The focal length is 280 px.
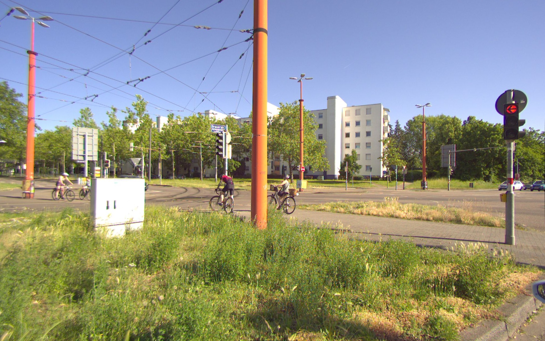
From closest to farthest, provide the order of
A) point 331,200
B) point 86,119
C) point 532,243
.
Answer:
point 532,243
point 331,200
point 86,119

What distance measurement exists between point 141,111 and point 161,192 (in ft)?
81.4

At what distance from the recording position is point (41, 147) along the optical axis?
69.0 metres

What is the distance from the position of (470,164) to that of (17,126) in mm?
91803

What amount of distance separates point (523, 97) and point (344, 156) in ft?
180

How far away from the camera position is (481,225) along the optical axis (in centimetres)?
870

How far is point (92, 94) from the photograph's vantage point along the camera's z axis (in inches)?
569

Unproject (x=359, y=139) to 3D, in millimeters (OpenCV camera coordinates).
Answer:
(21817, -8095, 71543)

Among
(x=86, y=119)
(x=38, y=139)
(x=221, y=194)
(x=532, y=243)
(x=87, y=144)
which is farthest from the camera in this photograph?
(x=38, y=139)

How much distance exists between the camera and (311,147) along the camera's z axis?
58455mm

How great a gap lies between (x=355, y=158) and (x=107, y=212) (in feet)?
230

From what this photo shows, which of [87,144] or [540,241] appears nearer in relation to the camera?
[540,241]

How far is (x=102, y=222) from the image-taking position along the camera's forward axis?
657cm

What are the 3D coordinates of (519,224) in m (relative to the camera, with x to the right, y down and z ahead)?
(7.70, 1.55, 8.80)

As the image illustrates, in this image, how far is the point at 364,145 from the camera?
71.0 m

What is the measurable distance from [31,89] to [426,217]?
85.5 feet

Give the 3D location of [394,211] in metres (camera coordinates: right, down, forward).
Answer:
(4.78, 1.49, 11.13)

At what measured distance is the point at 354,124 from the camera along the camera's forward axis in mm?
72329

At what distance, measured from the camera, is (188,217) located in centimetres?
778

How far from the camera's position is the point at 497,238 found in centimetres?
675

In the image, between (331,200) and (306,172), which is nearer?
(331,200)

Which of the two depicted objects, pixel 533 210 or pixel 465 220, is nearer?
pixel 465 220

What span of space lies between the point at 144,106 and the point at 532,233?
1926 inches
